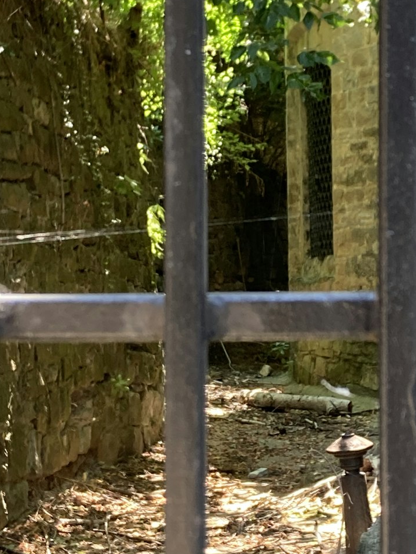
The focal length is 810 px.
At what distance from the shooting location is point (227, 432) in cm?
680

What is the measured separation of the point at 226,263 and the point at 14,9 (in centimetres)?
962

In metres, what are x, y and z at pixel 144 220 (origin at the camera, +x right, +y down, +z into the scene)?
(-0.46, -0.41, 5.87)

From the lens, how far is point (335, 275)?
9392 millimetres

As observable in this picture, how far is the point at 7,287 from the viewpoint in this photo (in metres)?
3.92

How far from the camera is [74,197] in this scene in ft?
15.7

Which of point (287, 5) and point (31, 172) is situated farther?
point (31, 172)

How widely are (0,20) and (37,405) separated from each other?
6.36 feet

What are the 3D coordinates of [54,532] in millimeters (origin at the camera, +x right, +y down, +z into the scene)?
(-734, 1223, 3970)

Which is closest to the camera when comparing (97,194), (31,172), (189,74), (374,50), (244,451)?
(189,74)

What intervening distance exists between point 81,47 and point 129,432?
8.25 feet

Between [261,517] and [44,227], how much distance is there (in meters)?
1.94

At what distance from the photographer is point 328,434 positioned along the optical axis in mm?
6769

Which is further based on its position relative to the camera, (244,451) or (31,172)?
(244,451)

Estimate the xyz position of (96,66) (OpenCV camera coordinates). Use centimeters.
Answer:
(-70, -132, 511)

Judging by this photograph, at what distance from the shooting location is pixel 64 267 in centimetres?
462

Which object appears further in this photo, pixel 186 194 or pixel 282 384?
pixel 282 384

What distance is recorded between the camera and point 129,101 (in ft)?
18.6

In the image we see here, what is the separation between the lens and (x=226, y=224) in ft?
44.3

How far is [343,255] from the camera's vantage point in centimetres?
926

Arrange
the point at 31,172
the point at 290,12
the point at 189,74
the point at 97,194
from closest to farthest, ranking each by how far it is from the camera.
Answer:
the point at 189,74 < the point at 290,12 < the point at 31,172 < the point at 97,194

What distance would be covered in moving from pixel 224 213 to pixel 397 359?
12.9 meters

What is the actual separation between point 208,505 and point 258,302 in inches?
160
